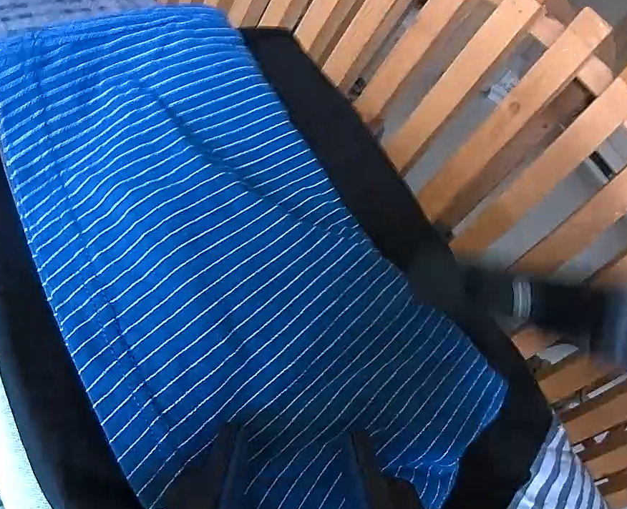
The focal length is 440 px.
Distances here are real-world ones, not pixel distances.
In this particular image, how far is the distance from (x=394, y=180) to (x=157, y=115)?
11.0 centimetres

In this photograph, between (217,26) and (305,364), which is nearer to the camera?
(305,364)

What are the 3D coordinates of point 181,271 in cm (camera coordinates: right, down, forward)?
(-3.7, 0.4, 12.0)

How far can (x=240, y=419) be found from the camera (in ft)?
0.359

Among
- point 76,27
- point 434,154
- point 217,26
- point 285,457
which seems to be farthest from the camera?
point 434,154

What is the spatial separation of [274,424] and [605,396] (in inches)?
14.64

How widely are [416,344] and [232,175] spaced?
0.085 m

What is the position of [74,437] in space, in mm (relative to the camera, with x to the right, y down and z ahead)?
(-60, 44, 91)

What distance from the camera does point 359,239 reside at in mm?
164

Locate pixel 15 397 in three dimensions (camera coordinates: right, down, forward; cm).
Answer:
(-7.9, 3.5, 9.3)

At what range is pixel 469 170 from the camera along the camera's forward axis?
37.2 cm

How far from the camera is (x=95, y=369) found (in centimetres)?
9.9

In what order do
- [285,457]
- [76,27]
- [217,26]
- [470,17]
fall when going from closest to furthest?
[285,457], [76,27], [217,26], [470,17]

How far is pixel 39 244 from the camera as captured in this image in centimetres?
10.8

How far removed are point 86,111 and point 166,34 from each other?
0.172 ft

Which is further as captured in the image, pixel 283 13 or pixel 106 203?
pixel 283 13

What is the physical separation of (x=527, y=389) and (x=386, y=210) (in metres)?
0.105

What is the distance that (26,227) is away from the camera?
0.108 meters

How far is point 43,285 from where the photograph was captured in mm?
104

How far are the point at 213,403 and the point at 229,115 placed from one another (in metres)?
0.106

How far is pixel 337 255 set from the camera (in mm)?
153

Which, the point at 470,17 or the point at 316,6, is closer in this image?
the point at 470,17

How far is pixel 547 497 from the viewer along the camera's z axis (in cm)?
28.4
